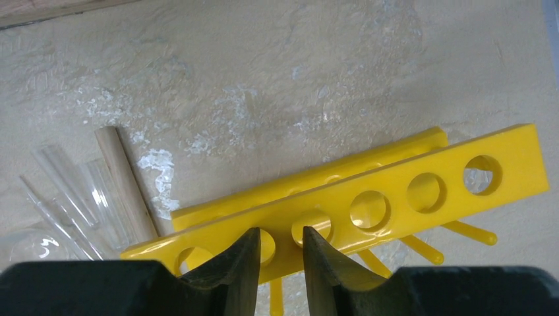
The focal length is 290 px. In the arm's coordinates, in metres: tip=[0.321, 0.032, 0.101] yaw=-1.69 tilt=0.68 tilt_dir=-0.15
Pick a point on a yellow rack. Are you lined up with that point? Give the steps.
Yellow rack: at (369, 197)
Spot straight below the gripper: (279, 229)
Error right in the picture: about 0.052 m
Error up in the picture: about 0.015 m
Picture right, in the arm's axes = (cos(yaw), sin(yaw)) = (cos(-1.69), sin(-1.69)) = (-0.119, -0.993)
Picture up, in the arm's axes = (-sin(yaw), cos(yaw)) = (0.993, -0.119)
Move = error right * picture right + error up * picture up = 0.052 * (-0.119, -0.993) + 0.015 * (0.993, -0.119) = (0.009, -0.053) m
New position = tip + move = (0.321, 0.032) + (0.009, -0.053) = (0.330, -0.021) m
Distance to move = sqrt(0.009^2 + (-0.053)^2) = 0.054 m
Lined up (within 0.02 m)? 0.054 >= 0.02, so no
